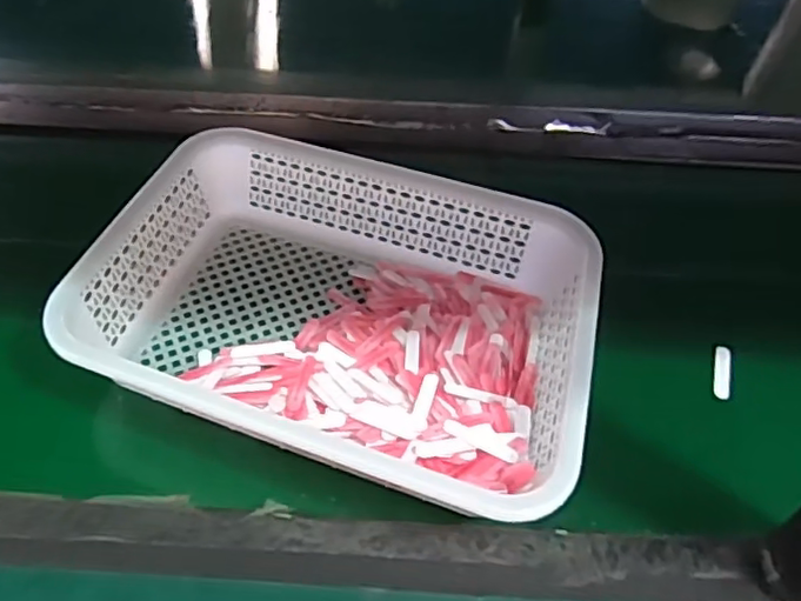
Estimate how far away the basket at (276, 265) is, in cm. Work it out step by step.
Edge pixels: (58, 282), (581, 472)
True size ≈ 42.8 cm
Apparent size = √((581 - 58)² + (472 - 282)²) = 556 px
Focal length ≈ 670 px
Depth = focal length · true size / apparent size = 670 · 42.8 / 556 = 51.6 cm
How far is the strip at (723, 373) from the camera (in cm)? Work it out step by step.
Edge pixels: (723, 346), (721, 400)
True size ≈ 4.3 cm
Apparent size = √((723 - 721)² + (400 - 346)²) = 54 px
Depth = focal length · true size / apparent size = 670 · 4.3 / 54 = 53.4 cm
